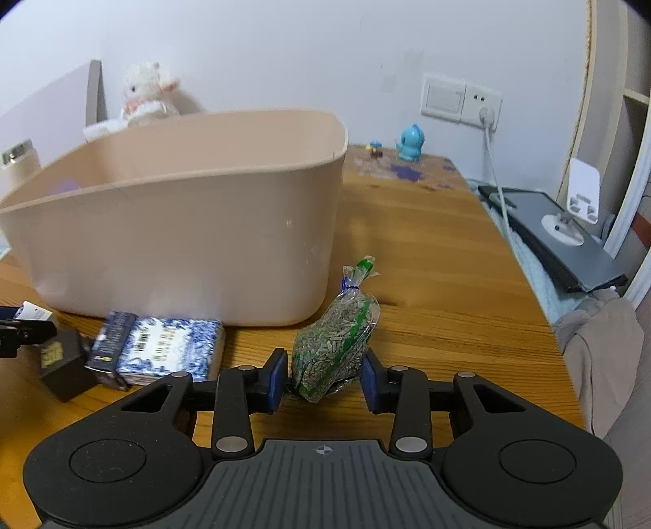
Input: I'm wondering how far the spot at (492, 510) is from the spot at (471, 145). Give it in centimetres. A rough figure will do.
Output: The distance is about 69 centimetres.
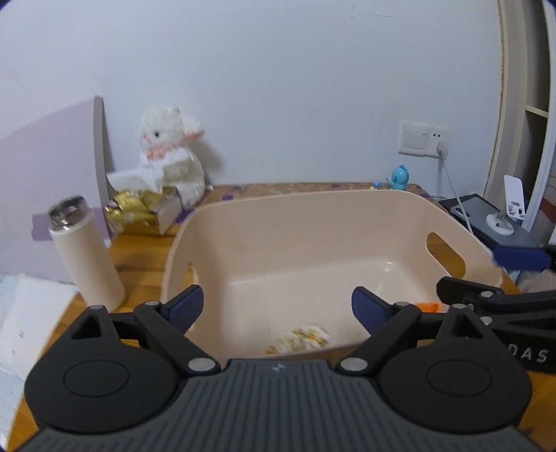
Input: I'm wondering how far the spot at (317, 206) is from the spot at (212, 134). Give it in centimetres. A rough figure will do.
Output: The distance is about 40 centimetres.
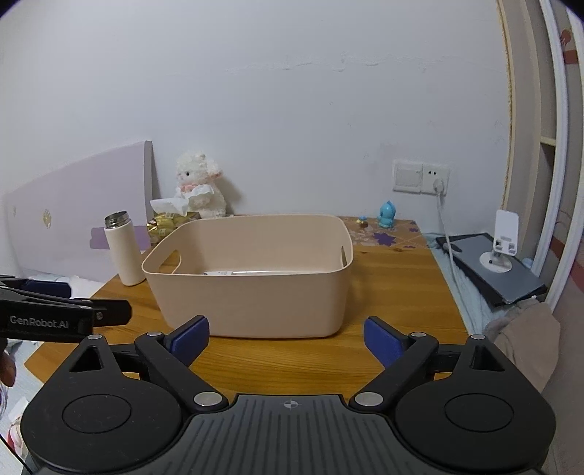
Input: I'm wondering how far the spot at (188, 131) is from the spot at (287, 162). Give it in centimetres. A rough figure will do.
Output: The distance is about 35 centimetres.
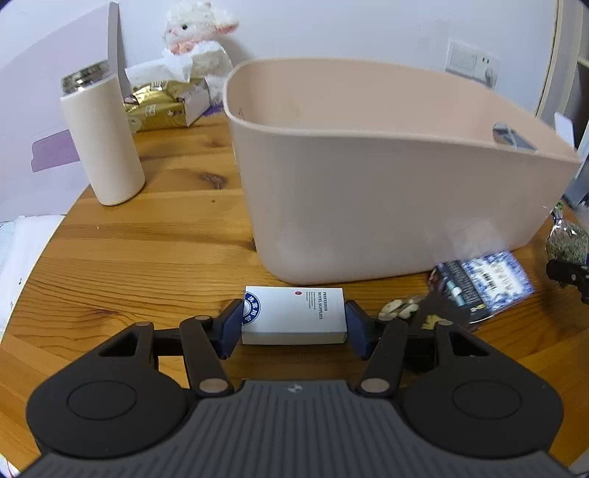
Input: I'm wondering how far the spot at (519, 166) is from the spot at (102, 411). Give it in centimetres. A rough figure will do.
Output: The distance is about 20 centimetres.
